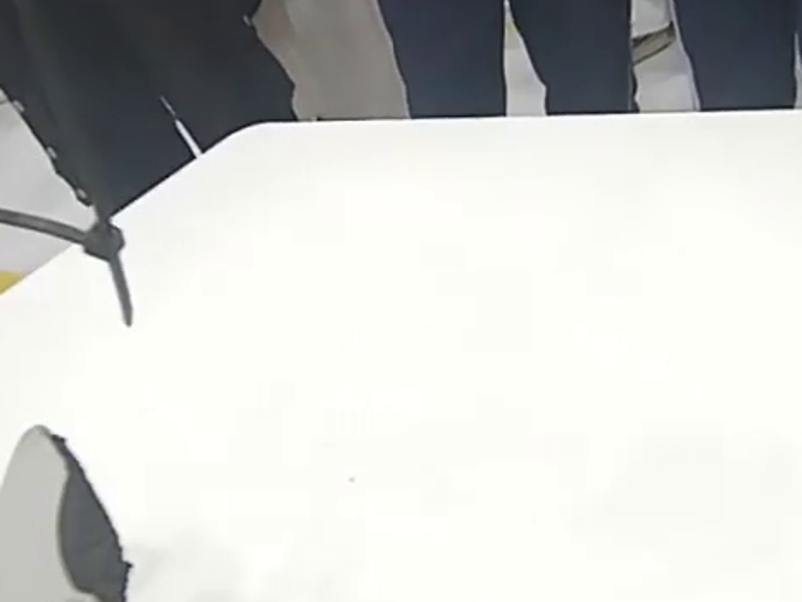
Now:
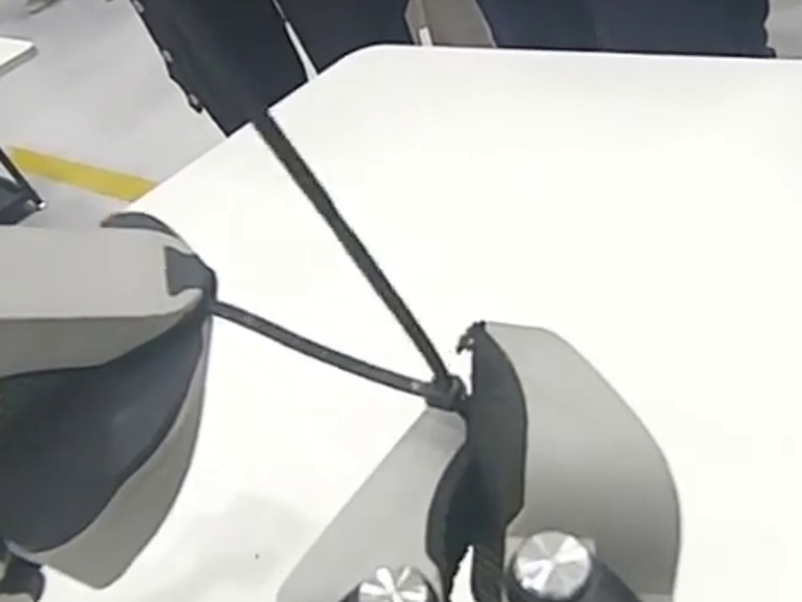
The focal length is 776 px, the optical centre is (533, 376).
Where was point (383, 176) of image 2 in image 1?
[266, 236]
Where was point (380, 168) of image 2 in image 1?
[262, 228]
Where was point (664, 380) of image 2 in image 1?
[530, 392]
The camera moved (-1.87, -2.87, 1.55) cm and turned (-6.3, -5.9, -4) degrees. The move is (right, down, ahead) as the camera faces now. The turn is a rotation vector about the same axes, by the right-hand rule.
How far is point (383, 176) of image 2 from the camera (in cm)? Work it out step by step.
In image 1: (266, 236)
Lens distortion: small
Without the rotation = (266, 236) rotated by (6.3, 5.9, 4) degrees = (360, 136)
Shift in y = 136 − 176 = -40 px
Pixels from centre = 136 − 376 = -240 px
Depth = (focal length × move down − pixels from centre × move ahead) / shift = (776 × (-2.87) − (-240) × 1.55) / (-40) = (-2227.12 − (-372)) / (-40) = -1855.12 / (-40) = 46.4 cm
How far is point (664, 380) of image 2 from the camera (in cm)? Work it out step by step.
In image 1: (530, 392)
Lens distortion: small
Without the rotation = (530, 392) rotated by (6.3, 5.9, 4) degrees = (612, 309)
Shift in y = 309 − 380 = -71 px
Pixels from centre = 309 − 376 = -67 px
Depth = (focal length × move down − pixels from centre × move ahead) / shift = (776 × (-2.87) − (-67) × 1.55) / (-71) = (-2227.12 − (-103.85)) / (-71) = -2123.27 / (-71) = 29.9 cm
